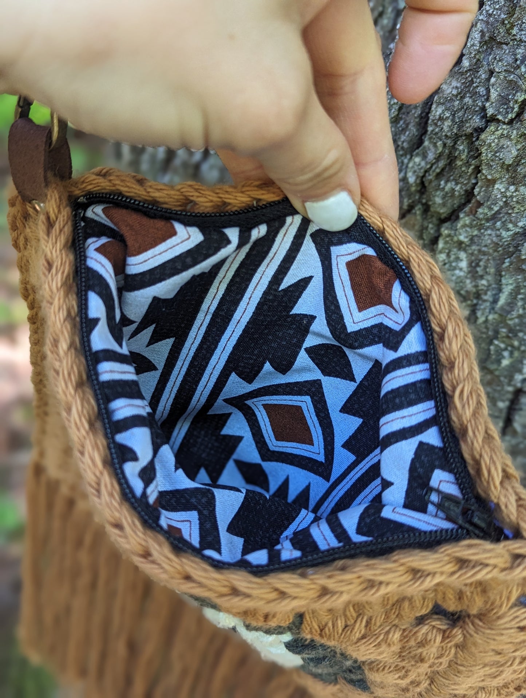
Compute the depth of the black zipper @ (447, 504) in camera coordinates. -> 254 millimetres, roughly.
Compute the depth of the zipper pull tab @ (465, 514) in camera coordinates. -> 255 millimetres, roughly.
Compute the depth of the point at (351, 590) in camera coordinates. -> 236 millimetres, roughly.
